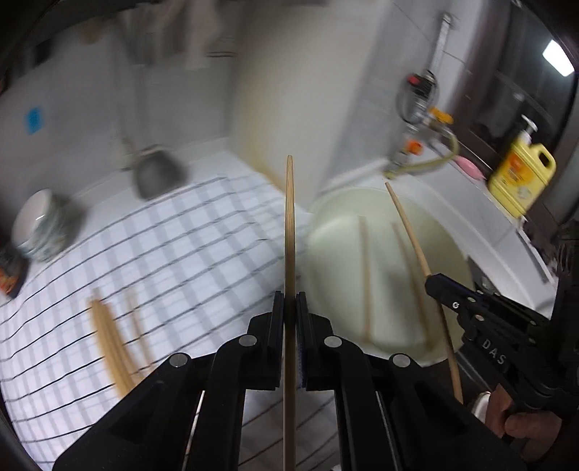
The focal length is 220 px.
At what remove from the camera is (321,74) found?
0.246 m

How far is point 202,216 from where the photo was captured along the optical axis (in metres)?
0.348

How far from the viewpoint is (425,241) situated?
14.43 inches

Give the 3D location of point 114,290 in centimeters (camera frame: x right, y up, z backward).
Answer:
(-25.0, -6.9, -24.0)

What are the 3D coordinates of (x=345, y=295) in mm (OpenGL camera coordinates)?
(75, -71, -283)

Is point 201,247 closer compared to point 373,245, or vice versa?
point 201,247

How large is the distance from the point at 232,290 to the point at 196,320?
0.063m

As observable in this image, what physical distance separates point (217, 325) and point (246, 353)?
206 mm

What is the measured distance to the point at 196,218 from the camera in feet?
1.126

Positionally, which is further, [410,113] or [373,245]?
[410,113]

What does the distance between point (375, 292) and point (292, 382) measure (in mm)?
224

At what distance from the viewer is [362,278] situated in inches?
12.00

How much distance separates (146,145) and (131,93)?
108 mm

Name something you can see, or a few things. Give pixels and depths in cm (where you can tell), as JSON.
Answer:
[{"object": "pale cutting board", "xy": [297, 91], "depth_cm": 28.7}, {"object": "yellow detergent bottle", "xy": [521, 174]}, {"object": "cream basin", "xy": [384, 203], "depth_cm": 36.9}, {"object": "metal spatula", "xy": [156, 174], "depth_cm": 31.8}, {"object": "wooden chopstick", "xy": [290, 225], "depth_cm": 17.3}, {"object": "tap", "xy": [423, 98], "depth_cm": 35.9}]

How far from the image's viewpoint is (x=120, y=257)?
0.885 feet

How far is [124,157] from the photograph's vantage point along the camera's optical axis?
31.3 cm

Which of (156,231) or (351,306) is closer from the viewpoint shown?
(351,306)

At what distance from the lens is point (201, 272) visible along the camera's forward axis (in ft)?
0.954
